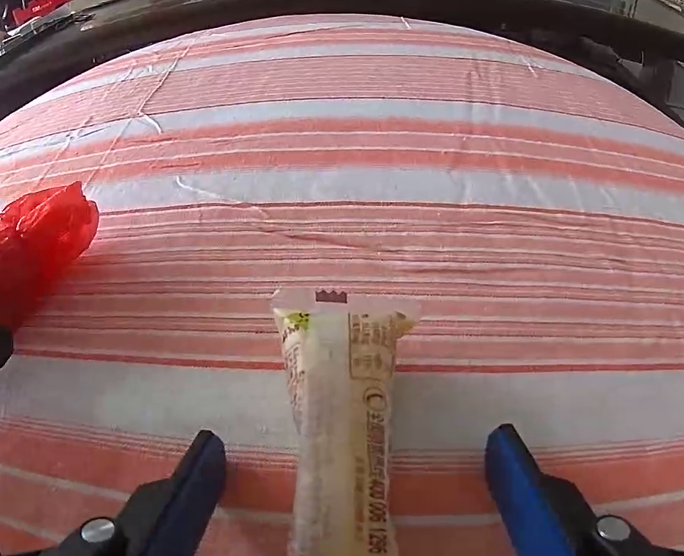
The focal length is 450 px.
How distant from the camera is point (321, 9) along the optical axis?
0.43m

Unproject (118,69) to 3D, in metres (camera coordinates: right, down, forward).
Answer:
(-0.213, -0.207, 0.366)

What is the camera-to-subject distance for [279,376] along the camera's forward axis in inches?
5.29

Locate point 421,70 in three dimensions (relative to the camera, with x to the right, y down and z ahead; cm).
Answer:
(5.6, -15.1, 30.0)

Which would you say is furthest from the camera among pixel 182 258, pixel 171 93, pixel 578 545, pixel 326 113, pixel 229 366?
pixel 171 93

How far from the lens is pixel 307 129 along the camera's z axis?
0.24 m

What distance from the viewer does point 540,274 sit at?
0.16m

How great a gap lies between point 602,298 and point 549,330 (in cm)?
3.1

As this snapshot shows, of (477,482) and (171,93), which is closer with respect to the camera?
(477,482)

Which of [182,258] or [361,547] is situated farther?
[182,258]

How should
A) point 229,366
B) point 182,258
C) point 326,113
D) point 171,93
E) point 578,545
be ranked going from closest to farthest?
point 578,545 < point 229,366 < point 182,258 < point 326,113 < point 171,93

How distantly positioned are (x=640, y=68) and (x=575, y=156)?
34.41 inches

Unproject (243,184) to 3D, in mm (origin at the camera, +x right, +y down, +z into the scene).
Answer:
(-46, -44, 206)

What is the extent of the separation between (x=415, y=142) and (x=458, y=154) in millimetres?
23

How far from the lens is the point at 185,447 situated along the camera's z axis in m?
0.12

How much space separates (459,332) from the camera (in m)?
0.14

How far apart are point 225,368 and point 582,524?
0.361 feet

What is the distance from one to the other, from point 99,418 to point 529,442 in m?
0.13

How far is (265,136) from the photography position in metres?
0.24

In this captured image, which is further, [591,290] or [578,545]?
[591,290]

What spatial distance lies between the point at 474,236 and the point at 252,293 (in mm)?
89

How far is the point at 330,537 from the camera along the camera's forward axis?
75 millimetres

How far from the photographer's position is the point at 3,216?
5.94 inches
